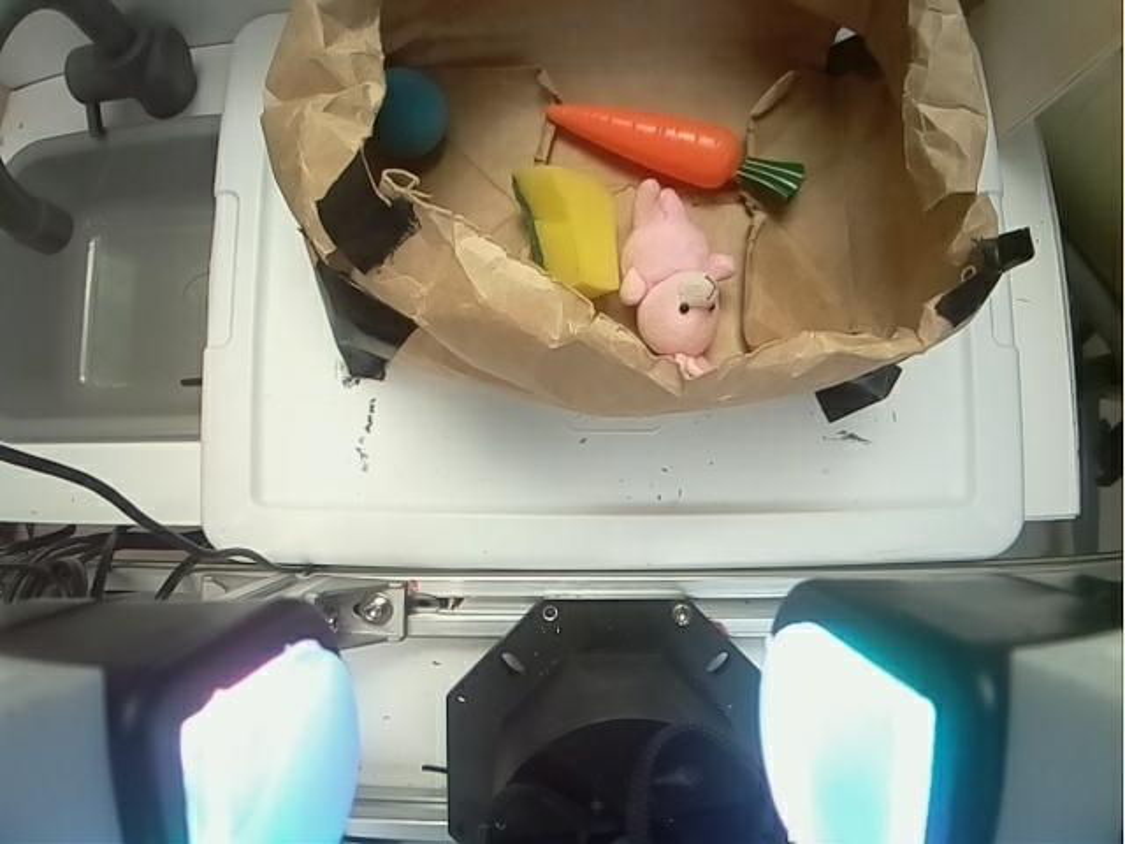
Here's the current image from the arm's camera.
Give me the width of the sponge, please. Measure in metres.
0.039 meters.
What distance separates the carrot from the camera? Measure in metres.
0.267 meters.
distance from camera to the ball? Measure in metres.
0.259 meters.
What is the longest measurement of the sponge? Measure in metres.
0.059 meters.
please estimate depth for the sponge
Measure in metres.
0.254 meters.
